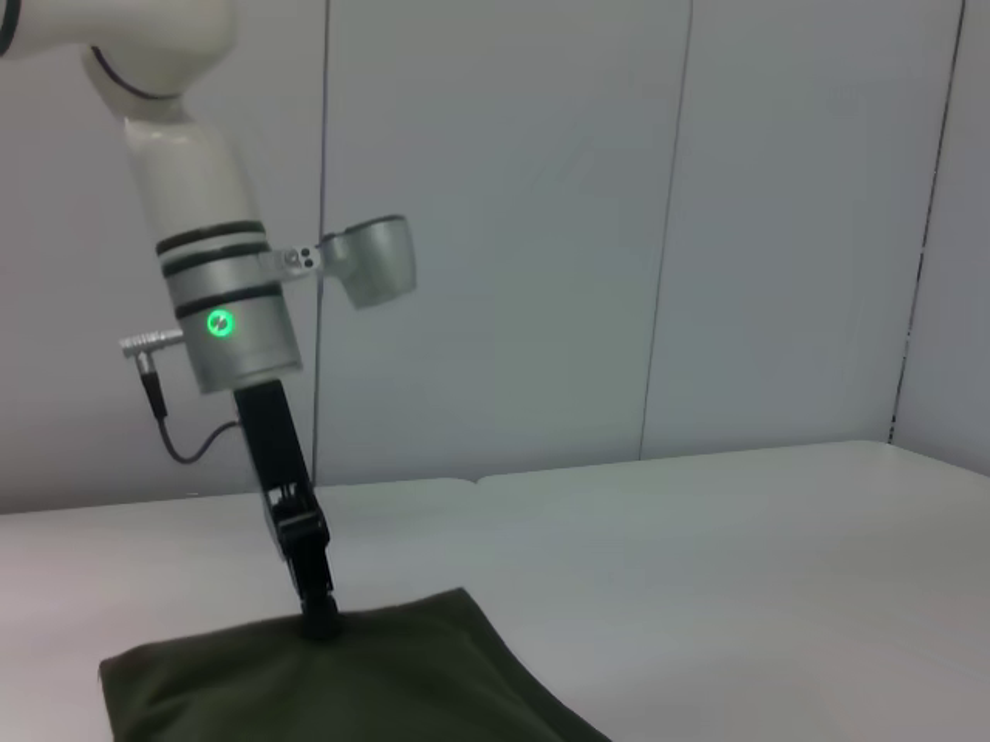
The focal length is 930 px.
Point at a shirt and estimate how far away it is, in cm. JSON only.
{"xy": [341, 680], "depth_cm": 52.9}
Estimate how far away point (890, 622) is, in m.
0.691
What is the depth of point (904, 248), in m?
1.184
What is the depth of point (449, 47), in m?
0.884
